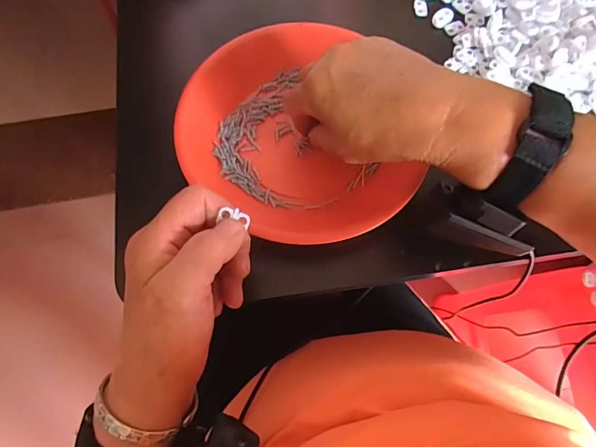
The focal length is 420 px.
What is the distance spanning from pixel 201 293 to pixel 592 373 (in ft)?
2.008

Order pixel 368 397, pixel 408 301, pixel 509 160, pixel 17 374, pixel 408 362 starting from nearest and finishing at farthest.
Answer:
pixel 509 160, pixel 368 397, pixel 408 362, pixel 408 301, pixel 17 374

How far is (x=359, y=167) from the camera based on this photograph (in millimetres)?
336

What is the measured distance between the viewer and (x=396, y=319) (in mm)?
478

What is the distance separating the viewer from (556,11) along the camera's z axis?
379 mm

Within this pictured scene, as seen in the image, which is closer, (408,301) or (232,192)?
(232,192)

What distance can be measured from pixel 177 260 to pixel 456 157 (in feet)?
0.540

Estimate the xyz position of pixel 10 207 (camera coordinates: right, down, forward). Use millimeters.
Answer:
(-795, -44, 1151)

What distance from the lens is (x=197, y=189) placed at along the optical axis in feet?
0.774

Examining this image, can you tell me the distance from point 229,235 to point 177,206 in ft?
0.108

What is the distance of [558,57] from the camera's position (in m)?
0.363

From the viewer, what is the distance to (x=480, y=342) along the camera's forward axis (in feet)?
2.804

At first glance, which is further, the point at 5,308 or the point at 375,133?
the point at 5,308

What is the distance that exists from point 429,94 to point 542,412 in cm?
24.9

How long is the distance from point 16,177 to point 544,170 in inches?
51.33

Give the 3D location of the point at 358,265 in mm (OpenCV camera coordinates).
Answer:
(52, 36, 356)

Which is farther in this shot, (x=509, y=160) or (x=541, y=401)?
(x=541, y=401)

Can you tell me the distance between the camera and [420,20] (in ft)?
1.309

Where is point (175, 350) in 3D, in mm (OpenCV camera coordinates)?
(-60, 62, 203)

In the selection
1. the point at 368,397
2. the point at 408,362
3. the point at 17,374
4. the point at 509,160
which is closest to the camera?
the point at 509,160

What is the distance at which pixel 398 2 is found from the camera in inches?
15.96

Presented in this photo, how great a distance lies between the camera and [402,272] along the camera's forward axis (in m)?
0.343

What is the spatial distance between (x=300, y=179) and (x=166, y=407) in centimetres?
19.0
